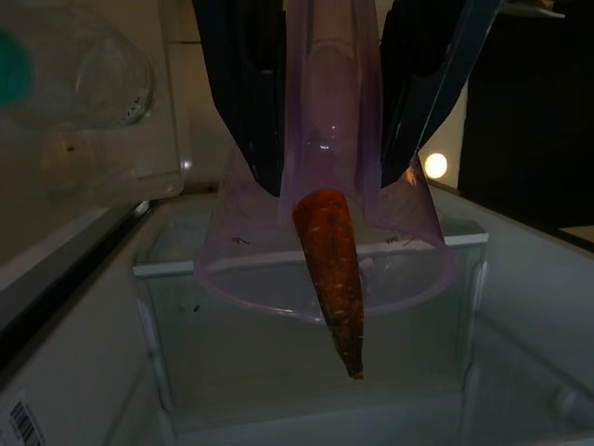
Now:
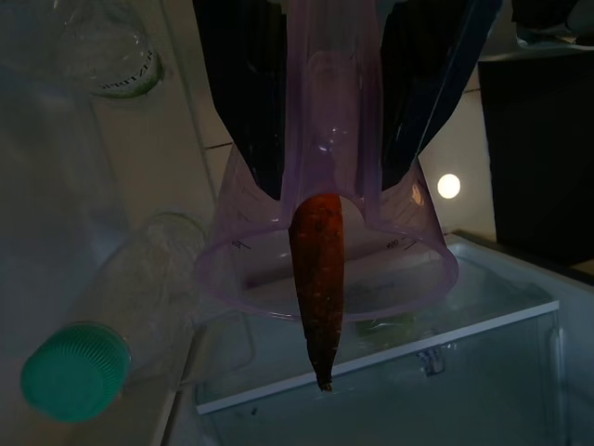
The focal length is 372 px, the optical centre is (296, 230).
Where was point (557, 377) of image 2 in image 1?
[473, 307]
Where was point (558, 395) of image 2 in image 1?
[471, 323]
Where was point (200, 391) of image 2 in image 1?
[142, 257]
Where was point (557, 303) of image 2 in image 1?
[487, 236]
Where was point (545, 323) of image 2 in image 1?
[474, 257]
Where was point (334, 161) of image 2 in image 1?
moved
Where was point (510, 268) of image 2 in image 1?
[457, 206]
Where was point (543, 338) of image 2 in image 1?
[469, 271]
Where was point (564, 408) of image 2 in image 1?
[473, 335]
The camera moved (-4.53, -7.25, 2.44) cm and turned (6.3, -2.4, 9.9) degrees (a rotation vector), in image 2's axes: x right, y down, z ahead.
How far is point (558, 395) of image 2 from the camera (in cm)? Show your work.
In image 1: (471, 323)
Lens distortion: small
With the camera's turn undone = (471, 323) rotated by (-6.3, 2.4, -9.9) degrees = (514, 335)
Disparity in y = 335 - 395 = -60 px
Pixels from centre = 335 - 230 = 105 px
Depth = (focal length * move down - pixels from centre * move ahead) / disparity = (372 * (-7.25) - 105 * 2.44) / (-60) = (-2697 - 256.2) / (-60) = -2953.2 / (-60) = 49.2 cm
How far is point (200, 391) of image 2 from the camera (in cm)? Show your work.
In image 1: (142, 257)
Lens distortion: small
With the camera's turn undone = (142, 257) rotated by (-6.3, 2.4, -9.9) degrees = (168, 323)
Disparity in y = 323 - 391 = -68 px
Pixels from centre = 323 - 230 = 93 px
Depth = (focal length * move down - pixels from centre * move ahead) / disparity = (372 * (-7.25) - 93 * 2.44) / (-68) = (-2697 - 226.92) / (-68) = -2923.92 / (-68) = 43.0 cm
